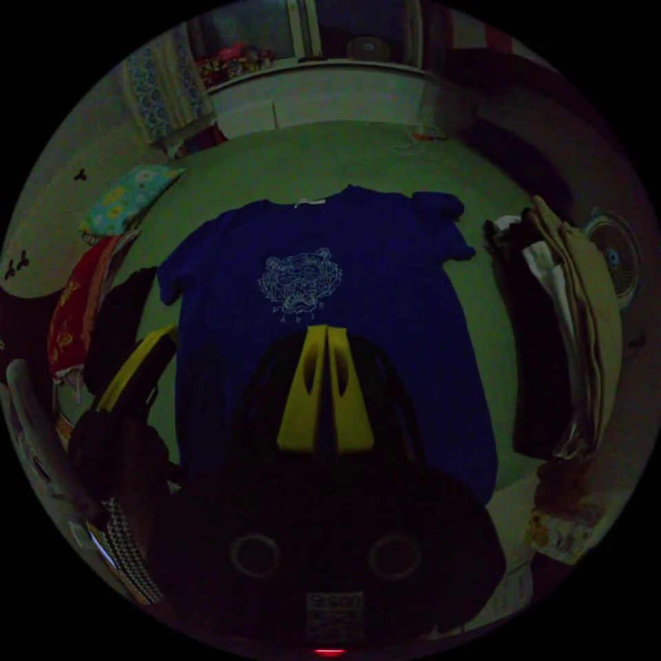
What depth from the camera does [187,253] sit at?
1.060 ft

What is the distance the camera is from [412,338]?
248mm

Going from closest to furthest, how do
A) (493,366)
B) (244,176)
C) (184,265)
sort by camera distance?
(493,366) → (184,265) → (244,176)

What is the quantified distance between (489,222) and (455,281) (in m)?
0.211

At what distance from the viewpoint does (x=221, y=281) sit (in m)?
0.295

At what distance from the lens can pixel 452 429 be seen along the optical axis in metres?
0.204

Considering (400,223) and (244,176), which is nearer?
(400,223)

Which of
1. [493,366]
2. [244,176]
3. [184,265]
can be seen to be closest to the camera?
[493,366]

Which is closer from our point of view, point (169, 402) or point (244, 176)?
point (169, 402)

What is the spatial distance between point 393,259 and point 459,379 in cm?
20.6

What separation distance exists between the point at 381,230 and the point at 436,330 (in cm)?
20.1

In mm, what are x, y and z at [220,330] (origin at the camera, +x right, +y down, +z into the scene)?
(-170, -7, 267)

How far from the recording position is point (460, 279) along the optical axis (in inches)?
10.94

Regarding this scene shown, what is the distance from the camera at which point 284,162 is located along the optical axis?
0.468m

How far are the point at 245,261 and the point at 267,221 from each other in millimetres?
110

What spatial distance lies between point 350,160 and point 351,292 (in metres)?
0.499

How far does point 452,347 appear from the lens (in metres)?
0.240

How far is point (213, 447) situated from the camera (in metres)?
0.211

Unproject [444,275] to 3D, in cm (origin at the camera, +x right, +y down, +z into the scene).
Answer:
(18.3, -9.8, 27.8)

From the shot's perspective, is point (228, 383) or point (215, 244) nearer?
point (228, 383)

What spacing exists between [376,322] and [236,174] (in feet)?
2.256

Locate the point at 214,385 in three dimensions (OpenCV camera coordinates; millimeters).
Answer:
(-167, 72, 240)

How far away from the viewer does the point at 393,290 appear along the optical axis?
0.273 m
